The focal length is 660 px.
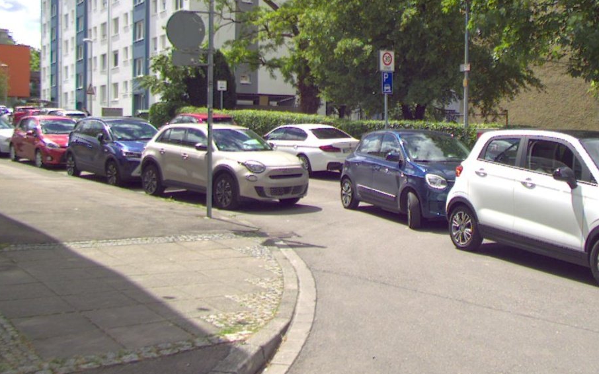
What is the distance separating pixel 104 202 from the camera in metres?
11.2

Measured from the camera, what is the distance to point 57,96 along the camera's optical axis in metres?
75.6

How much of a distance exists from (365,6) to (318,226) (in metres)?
14.1

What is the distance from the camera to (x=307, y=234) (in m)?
9.36

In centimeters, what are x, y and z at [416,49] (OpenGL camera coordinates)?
(405, 454, -2217)

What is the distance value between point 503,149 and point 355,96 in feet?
51.4

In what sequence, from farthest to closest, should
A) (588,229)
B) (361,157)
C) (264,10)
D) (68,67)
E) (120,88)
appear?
(68,67) > (120,88) > (264,10) > (361,157) > (588,229)

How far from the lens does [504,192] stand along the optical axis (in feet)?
25.7

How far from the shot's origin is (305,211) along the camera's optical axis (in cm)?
1183

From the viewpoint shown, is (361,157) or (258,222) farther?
(361,157)

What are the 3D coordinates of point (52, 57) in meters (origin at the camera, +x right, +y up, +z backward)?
(-28.89, 14.63, -77.39)

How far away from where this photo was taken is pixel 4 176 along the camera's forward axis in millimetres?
15344

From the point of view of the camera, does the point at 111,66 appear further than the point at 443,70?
Yes

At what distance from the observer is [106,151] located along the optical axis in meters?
15.9

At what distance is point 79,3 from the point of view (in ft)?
204

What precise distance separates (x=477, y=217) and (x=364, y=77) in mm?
15347

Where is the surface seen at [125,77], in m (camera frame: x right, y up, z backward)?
(-13.74, 8.35, -52.14)

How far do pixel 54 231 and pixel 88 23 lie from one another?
56982 mm

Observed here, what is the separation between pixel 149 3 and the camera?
155ft

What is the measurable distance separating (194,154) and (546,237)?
751cm

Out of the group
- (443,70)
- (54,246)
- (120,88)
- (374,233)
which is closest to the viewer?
(54,246)

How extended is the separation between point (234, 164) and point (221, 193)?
0.64m

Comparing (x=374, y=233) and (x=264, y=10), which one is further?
(x=264, y=10)
